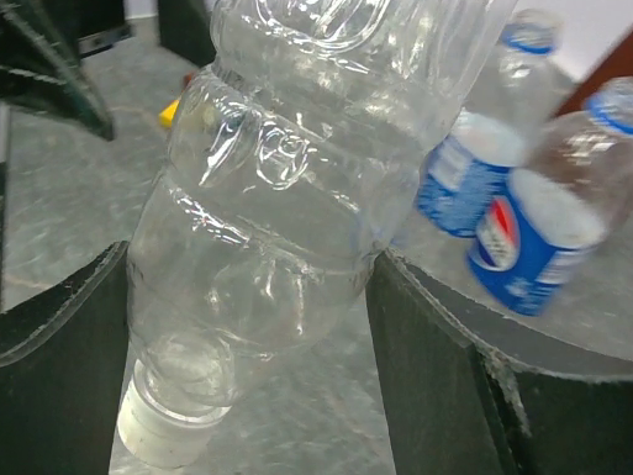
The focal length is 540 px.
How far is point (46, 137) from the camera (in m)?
0.563
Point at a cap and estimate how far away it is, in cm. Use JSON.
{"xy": [624, 107], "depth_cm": 26.2}
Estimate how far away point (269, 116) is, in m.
0.120
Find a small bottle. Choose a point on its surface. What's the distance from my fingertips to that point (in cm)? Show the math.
Where the fingertips would meet: at (252, 250), depth ~ 15.0 cm
Small bottle: at (516, 93), depth ~ 32.7 cm
Ahead = object depth - fingertip depth = 32.7 - 15.0 = 17.7 cm
Right of the fingertips ~ 16.1 cm
Down from the fingertips ~ -7.7 cm
Total distance = sqrt(ahead**2 + right**2 + down**2) = sqrt(17.7**2 + 16.1**2 + (-7.7)**2) = 25.1 cm
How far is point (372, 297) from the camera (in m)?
0.138
